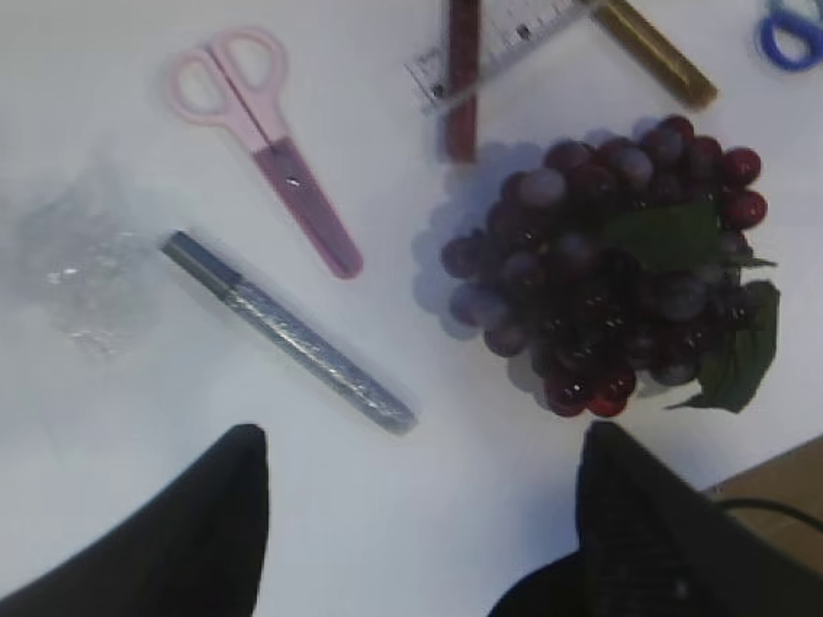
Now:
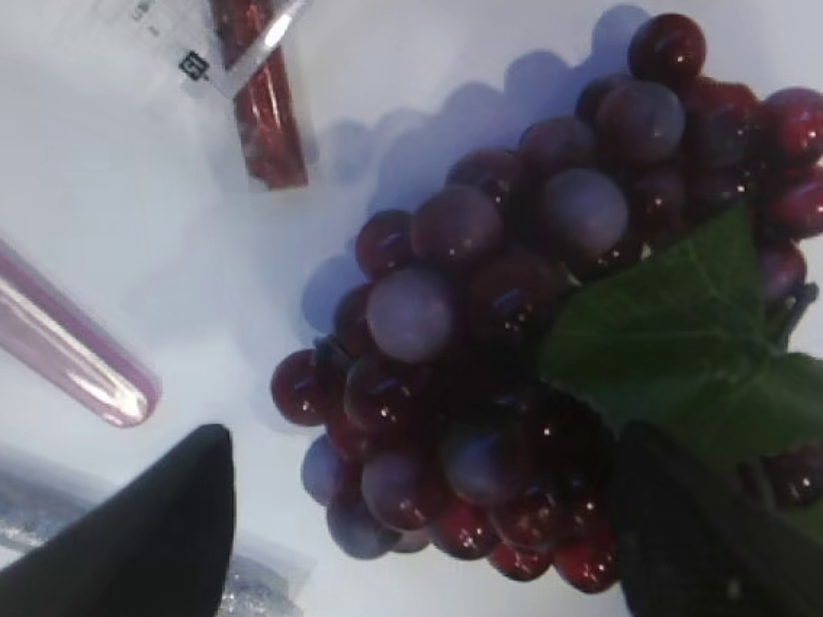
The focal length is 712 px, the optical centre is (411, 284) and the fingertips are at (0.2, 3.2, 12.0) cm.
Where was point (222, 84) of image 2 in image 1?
[448, 103]
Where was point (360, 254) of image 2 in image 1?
[503, 188]
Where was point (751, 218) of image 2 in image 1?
[716, 212]
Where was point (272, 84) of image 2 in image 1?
[469, 111]
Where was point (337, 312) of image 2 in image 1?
[487, 215]
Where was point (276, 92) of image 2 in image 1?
[471, 115]
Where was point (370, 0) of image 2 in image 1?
[521, 87]
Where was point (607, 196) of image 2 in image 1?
[645, 161]
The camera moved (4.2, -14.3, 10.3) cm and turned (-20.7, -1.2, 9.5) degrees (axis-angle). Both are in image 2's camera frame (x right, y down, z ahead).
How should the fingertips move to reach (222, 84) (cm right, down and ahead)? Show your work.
Same point in image 1: (448, 103)
Lens distortion: small
With the camera's turn undone = (448, 103) rotated by (20.7, 1.2, -9.5) degrees = (411, -219)
Parallax in y = -219 - 84 = -303 px
Pixels from centre = -219 - 284 = -503 px
Depth = (focal length × move down - pixels from centre × move ahead) / parallax = (712 × (-14.3) - (-503) × 10.3) / (-303) = (-10181.6 - (-5180.9)) / (-303) = -5000.7 / (-303) = 16.5 cm
Right of the camera = (x - centre x) × depth / focal length = (222 - 411) × 16.5 / 712 = -4.4 cm
Down from the camera = (y - centre y) × depth / focal length = (84 - 284) × 16.5 / 712 = -4.6 cm
Offset = (right, down, depth) - fingertips = (-4.4, -4.6, 16.5) - (0.2, 3.2, 12.0) = (-4.6, -7.8, 4.5) cm
Between the fingers? no
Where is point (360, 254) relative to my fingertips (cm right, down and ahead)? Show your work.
Same point in image 1: (503, 188)
Lens distortion: small
With the camera's turn undone = (503, 188) rotated by (20.7, 1.2, -9.5) degrees = (489, -118)
Parallax in y = -118 - 254 = -372 px
Pixels from centre = -118 - 284 = -402 px
Depth = (focal length × move down - pixels from centre × move ahead) / parallax = (712 × (-14.3) - (-402) × 10.3) / (-372) = (-10181.6 - (-4140.6)) / (-372) = -6041 / (-372) = 16.2 cm
Right of the camera = (x - centre x) × depth / focal length = (360 - 411) × 16.2 / 712 = -1.2 cm
Down from the camera = (y - centre y) × depth / focal length = (254 - 284) × 16.2 / 712 = -0.7 cm
Offset = (right, down, depth) - fingertips = (-1.2, -0.7, 16.2) - (0.2, 3.2, 12.0) = (-1.4, -3.9, 4.2) cm
Between the fingers? no
